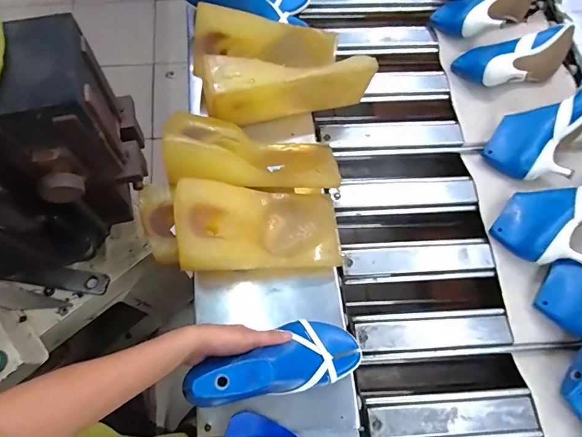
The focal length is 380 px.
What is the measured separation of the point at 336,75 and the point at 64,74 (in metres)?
0.442

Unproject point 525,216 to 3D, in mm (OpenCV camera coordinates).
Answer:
(415, -4, 715)

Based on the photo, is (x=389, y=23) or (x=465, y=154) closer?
(x=465, y=154)

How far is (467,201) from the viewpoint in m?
0.779

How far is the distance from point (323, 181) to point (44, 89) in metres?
0.422

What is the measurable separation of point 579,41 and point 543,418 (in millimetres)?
782

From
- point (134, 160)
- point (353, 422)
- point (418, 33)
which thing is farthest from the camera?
point (418, 33)

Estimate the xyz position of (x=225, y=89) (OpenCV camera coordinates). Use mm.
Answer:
(-110, -215, 629)

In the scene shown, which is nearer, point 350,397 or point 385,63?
point 350,397

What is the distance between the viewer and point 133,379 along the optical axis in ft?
1.340

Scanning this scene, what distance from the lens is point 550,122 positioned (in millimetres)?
759

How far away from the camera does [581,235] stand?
737mm

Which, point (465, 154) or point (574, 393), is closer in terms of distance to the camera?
point (574, 393)

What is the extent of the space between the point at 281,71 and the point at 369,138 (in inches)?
9.64

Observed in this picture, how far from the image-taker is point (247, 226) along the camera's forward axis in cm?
61.0

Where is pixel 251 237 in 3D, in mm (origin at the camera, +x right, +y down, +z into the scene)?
(-65, 30, 613)

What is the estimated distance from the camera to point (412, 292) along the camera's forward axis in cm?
95.8

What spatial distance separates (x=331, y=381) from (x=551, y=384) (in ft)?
1.284

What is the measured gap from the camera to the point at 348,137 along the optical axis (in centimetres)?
79.8

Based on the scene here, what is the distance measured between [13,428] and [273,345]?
0.307 meters

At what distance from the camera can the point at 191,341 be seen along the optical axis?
47.5cm

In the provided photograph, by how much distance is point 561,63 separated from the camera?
879 millimetres

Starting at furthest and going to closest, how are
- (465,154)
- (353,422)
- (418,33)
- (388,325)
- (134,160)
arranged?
(418,33) > (465,154) > (388,325) > (353,422) > (134,160)
